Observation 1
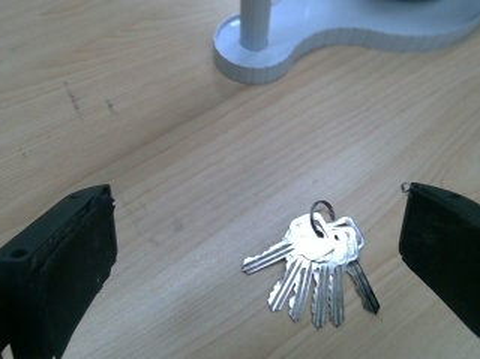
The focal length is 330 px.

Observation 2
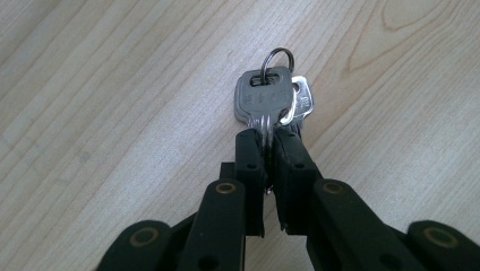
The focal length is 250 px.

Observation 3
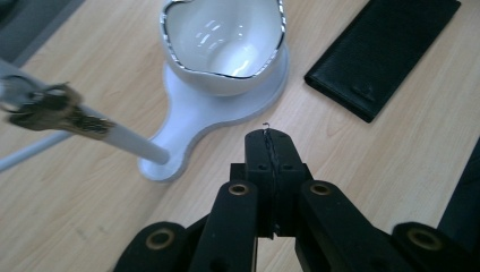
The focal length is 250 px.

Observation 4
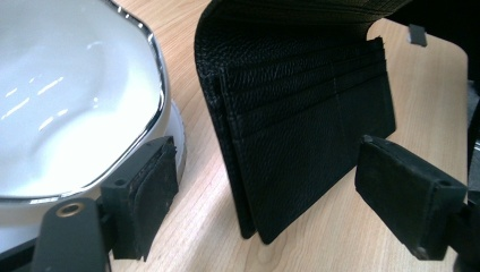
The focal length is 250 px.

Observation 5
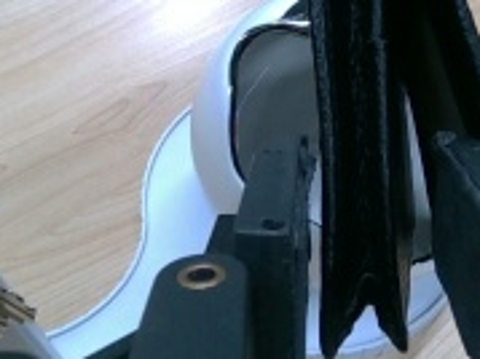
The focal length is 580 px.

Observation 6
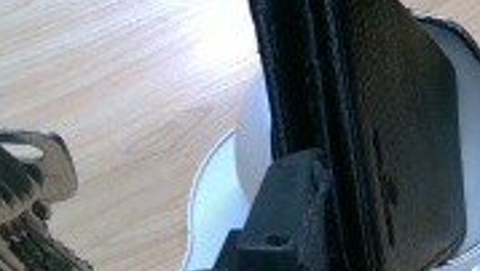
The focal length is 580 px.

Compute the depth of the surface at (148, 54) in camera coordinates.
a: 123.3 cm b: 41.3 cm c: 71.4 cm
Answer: b
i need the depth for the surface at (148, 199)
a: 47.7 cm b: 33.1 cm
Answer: b
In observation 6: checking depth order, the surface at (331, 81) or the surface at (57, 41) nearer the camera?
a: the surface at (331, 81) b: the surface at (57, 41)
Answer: a
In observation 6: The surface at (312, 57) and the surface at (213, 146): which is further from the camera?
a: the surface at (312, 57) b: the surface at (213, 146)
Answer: b
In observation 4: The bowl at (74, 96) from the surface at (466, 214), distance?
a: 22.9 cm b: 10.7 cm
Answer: a
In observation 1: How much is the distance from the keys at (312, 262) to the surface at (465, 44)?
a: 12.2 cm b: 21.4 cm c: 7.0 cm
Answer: b
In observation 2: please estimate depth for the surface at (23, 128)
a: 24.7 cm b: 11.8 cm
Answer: b
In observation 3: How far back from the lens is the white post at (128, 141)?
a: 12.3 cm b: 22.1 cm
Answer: b
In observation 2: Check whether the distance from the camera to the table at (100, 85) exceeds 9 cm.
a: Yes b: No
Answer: a
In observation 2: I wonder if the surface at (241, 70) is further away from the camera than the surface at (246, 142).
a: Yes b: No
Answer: a
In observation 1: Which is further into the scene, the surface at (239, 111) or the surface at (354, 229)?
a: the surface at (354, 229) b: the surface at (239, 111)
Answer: b
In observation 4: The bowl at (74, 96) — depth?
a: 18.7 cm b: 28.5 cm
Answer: a
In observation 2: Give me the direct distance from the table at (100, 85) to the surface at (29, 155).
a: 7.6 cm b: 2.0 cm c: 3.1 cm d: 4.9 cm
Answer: d
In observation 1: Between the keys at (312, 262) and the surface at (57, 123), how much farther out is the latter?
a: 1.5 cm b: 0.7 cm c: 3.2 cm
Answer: c
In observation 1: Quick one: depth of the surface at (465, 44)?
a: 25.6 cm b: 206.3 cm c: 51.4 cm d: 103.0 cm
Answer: a
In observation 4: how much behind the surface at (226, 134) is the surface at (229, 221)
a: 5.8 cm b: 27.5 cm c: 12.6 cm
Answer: a
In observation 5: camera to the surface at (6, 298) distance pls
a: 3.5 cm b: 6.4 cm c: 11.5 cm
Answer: c
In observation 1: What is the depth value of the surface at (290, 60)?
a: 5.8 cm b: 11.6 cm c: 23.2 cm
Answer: c
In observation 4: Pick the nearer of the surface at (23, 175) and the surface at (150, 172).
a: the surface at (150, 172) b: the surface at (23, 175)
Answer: a
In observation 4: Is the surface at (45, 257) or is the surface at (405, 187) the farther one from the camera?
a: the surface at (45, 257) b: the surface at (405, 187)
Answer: b
